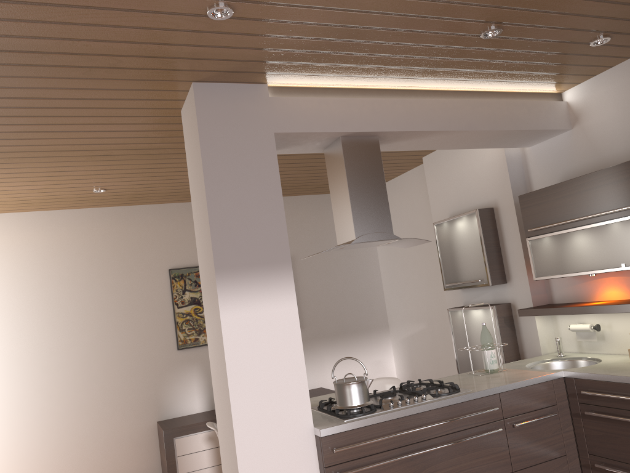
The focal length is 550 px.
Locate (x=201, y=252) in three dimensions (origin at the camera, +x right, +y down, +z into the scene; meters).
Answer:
(-0.61, 0.08, 2.93)

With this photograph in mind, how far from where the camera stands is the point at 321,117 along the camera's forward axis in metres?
3.01

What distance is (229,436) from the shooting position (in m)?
2.68

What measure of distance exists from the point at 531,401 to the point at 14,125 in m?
3.30

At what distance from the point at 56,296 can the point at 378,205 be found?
341cm

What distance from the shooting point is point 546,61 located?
316 centimetres

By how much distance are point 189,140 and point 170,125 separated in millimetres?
435

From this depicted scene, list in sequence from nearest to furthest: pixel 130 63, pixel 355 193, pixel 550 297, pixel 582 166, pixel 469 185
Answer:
1. pixel 130 63
2. pixel 355 193
3. pixel 582 166
4. pixel 550 297
5. pixel 469 185

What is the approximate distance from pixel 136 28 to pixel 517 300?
3.25 m

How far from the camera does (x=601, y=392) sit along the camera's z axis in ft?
9.93

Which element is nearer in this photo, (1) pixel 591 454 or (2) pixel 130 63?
(2) pixel 130 63

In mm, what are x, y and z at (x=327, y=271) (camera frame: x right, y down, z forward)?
(141, 388, 6088)

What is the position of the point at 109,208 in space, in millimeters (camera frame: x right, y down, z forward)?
(-2010, -273, 5330)

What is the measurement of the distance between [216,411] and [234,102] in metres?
1.64

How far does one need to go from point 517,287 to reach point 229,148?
8.26 feet

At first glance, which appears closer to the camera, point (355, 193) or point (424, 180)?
point (355, 193)

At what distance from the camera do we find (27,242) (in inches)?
198

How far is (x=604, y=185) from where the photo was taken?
318 cm

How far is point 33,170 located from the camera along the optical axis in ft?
12.6

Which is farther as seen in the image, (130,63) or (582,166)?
(582,166)

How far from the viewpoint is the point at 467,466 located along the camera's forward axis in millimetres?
2919

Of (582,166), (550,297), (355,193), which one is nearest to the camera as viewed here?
(355,193)

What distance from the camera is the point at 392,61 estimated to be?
286 centimetres
